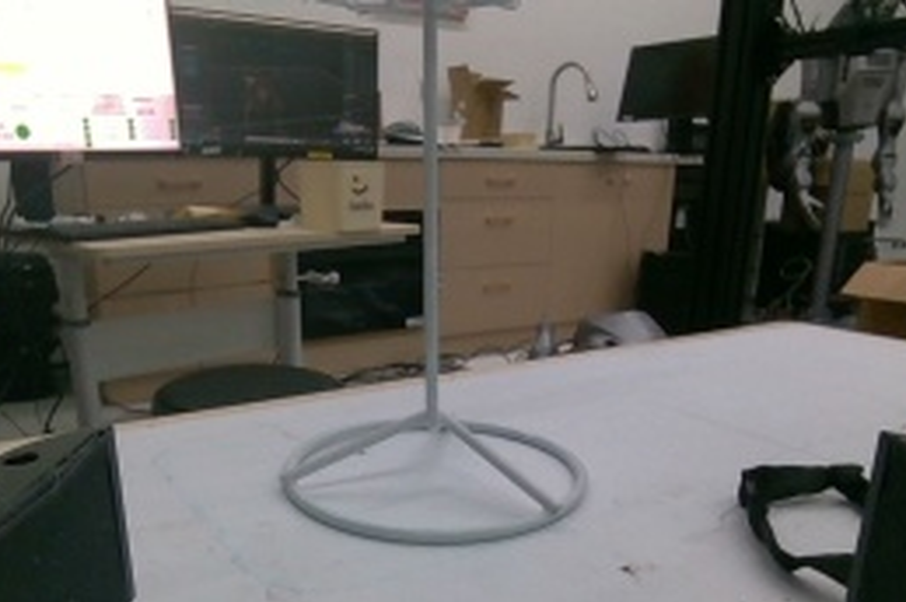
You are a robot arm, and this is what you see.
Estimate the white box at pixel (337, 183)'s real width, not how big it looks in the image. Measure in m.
0.18 m
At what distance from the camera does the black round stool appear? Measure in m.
1.28 m
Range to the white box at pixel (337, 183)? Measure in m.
1.61 m
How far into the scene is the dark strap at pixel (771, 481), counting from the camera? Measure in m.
0.32 m
